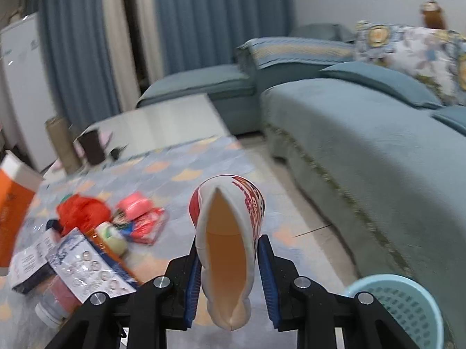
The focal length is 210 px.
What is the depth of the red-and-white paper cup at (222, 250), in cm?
10.0
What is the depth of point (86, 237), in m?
0.191
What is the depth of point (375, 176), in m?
0.433
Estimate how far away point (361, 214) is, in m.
0.517
